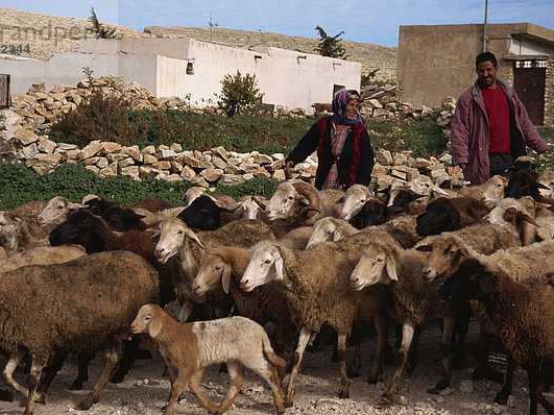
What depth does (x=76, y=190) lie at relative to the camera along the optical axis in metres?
14.1

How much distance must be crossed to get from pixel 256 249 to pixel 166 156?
10207 millimetres

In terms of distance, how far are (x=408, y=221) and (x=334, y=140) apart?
2188 millimetres

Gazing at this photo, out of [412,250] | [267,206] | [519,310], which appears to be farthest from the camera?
[267,206]

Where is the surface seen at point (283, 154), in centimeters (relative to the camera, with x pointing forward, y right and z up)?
(1568, 14, 116)

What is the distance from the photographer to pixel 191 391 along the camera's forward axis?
5309 mm

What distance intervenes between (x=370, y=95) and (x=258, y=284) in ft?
75.7

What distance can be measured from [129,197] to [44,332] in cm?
846

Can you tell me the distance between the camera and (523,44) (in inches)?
1057

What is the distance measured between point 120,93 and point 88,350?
615 inches

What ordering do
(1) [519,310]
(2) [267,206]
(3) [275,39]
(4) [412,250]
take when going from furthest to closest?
(3) [275,39]
(2) [267,206]
(4) [412,250]
(1) [519,310]

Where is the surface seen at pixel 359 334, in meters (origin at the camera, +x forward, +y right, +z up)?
(6.32, 0.73, -1.12)

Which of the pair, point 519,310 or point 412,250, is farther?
point 412,250

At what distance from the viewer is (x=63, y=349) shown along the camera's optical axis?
5.38 meters

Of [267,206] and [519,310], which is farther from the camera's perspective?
[267,206]

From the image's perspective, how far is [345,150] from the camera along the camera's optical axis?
28.5 ft

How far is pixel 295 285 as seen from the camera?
5.49 metres

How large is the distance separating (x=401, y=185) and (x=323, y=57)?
2321 cm

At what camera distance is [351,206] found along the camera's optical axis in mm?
7754

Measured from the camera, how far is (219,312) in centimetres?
617

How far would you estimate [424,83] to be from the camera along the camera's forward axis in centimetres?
2731

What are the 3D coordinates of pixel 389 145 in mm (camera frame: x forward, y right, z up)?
(18062, 2843, 1566)

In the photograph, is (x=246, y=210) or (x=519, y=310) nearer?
(x=519, y=310)
